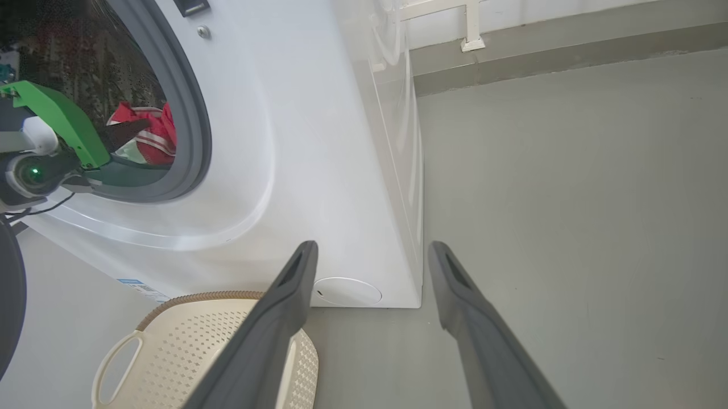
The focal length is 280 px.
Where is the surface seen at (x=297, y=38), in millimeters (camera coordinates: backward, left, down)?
(-159, 38, -96)

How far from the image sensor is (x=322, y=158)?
8.73 inches

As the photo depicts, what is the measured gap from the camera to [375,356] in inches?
16.20

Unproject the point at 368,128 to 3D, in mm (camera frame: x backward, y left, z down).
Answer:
(-198, -4, -54)

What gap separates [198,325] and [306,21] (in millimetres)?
497

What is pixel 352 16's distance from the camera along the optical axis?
0.17 metres

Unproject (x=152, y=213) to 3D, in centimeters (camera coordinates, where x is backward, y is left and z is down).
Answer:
(-35.1, 27.1, 1.2)

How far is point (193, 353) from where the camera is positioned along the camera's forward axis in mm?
466

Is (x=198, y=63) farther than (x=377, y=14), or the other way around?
(x=377, y=14)

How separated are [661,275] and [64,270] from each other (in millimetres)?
1399

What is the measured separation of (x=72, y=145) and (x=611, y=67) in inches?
44.56

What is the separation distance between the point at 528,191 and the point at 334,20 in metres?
0.52

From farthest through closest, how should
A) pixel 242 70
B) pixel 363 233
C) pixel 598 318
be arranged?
pixel 598 318 → pixel 363 233 → pixel 242 70

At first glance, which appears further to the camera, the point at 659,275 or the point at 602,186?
the point at 602,186

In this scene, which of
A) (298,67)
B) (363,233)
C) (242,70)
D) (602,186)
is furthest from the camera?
(602,186)

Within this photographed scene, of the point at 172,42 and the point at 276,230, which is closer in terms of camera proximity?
the point at 172,42

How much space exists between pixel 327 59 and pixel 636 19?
109.1 centimetres

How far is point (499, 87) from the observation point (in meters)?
0.82

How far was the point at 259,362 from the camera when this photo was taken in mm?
60

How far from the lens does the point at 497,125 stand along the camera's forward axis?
2.307 feet

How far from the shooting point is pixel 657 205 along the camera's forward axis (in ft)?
1.46

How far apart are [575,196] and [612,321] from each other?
9.07 inches

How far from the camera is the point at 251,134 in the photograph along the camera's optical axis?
0.24m
